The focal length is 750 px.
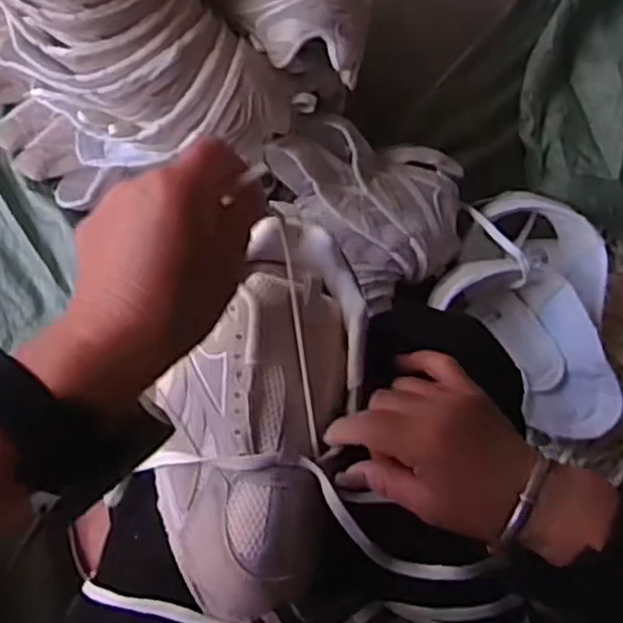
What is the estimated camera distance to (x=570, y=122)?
967 millimetres

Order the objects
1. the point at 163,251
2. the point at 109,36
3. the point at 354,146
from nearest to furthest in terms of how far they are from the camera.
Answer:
the point at 163,251, the point at 109,36, the point at 354,146

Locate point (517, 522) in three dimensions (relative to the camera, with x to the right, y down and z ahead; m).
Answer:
(0.111, 0.114, 0.405)

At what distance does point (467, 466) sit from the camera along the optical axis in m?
0.399

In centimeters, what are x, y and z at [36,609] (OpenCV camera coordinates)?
(-28.5, 30.8, 78.3)

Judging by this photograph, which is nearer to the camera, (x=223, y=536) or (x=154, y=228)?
(x=154, y=228)

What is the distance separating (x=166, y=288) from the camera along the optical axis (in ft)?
1.024

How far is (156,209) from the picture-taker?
12.64 inches

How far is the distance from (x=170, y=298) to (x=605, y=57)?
889 mm

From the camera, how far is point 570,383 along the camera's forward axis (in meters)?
0.846

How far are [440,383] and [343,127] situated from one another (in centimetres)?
40.2

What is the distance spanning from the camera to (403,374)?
48.1 centimetres

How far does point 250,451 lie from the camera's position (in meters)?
0.452

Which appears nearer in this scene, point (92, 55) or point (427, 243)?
point (92, 55)

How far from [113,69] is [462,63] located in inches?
23.41

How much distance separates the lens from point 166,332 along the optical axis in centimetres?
32.1

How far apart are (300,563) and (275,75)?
48.5 cm

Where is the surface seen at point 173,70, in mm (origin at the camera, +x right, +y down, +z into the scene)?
(-128, -224, 689)

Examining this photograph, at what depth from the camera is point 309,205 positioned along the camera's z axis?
0.809m

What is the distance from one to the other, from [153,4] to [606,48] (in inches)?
25.48

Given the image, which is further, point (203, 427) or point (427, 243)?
point (427, 243)

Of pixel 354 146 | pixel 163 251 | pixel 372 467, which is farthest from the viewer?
pixel 354 146

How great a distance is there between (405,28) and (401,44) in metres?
0.027
